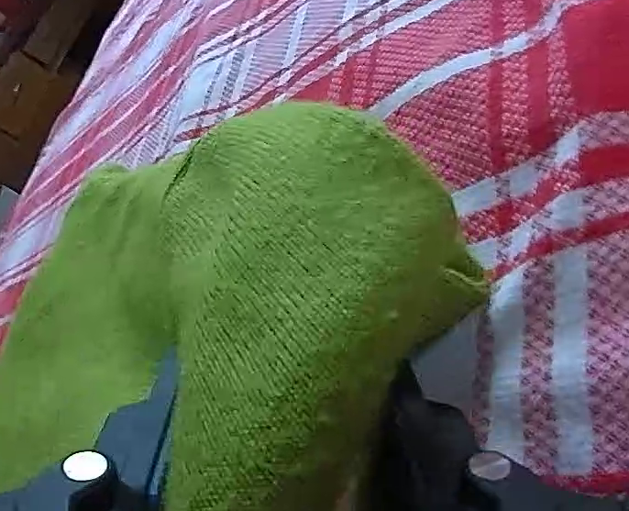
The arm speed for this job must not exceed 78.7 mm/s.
Has the spot at pixel x=529, y=142 got more than 0.09 m of space between it and the camera?
Answer:
Yes
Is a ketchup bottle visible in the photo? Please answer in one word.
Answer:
No
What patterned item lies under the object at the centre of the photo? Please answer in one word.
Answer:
Cloth
Give me the direct distance from the spot at pixel x=379, y=5 to the spot at pixel x=374, y=88. Answer in m.
Answer:
0.044 m
Depth reading at the spot at pixel x=60, y=476? Answer in m.
Answer:
0.071 m
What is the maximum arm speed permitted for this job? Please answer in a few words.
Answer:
78.7 mm/s
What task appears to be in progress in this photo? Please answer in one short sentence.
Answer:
The gripper appears to be grasping a soft green knitted item.
Need to know if the green garment at x=276, y=279 is further from the camera than the spot at pixel x=374, y=88.
Answer:
No
